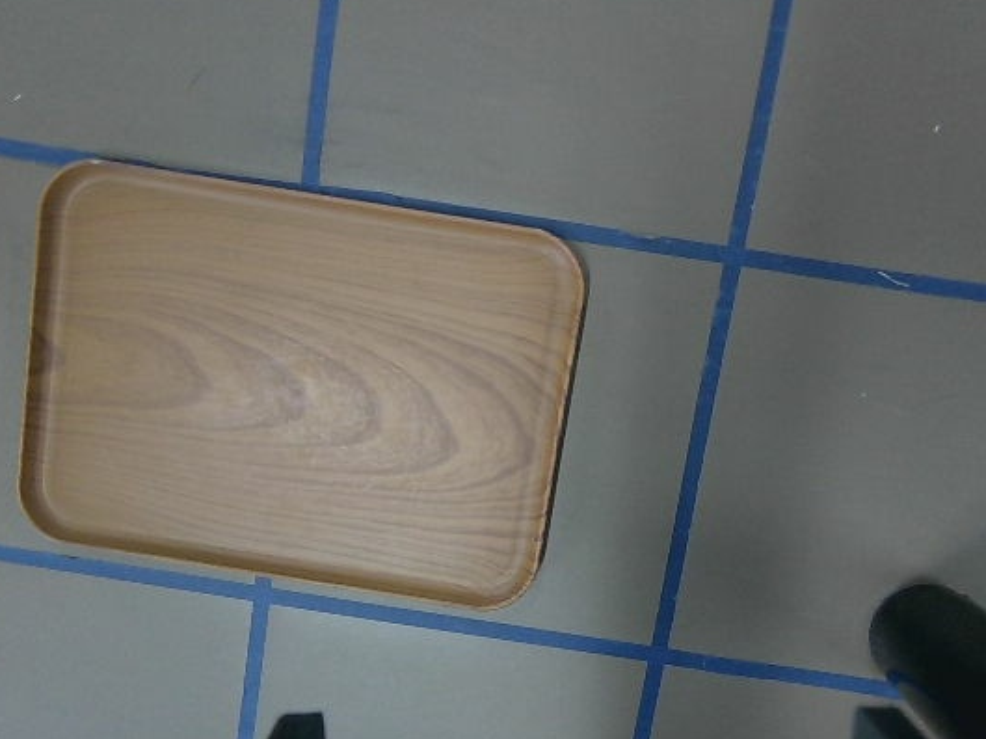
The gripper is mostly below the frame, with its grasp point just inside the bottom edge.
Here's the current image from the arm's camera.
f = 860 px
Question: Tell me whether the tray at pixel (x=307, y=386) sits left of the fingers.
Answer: yep

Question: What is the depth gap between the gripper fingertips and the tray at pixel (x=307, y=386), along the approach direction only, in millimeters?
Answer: about 351mm

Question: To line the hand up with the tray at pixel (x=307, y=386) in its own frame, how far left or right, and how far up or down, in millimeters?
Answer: left by 137mm, then up by 39mm

